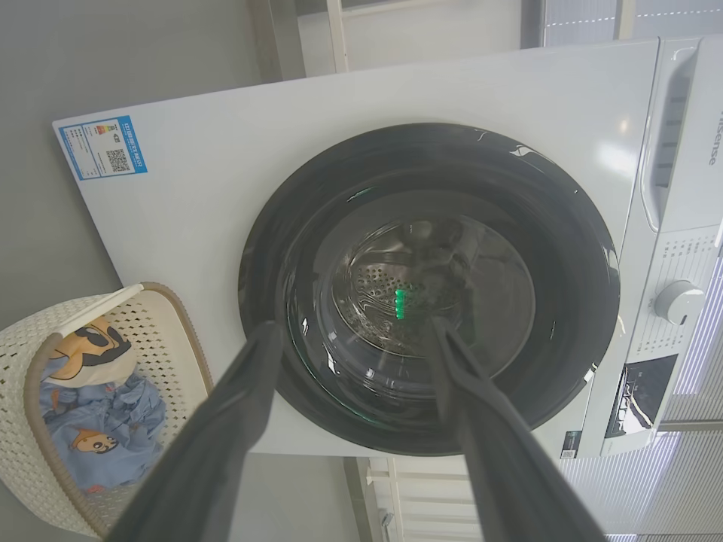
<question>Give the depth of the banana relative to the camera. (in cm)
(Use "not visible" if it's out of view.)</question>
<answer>not visible</answer>
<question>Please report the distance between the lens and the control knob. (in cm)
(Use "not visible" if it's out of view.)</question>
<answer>About 45.1 cm from the camera.</answer>
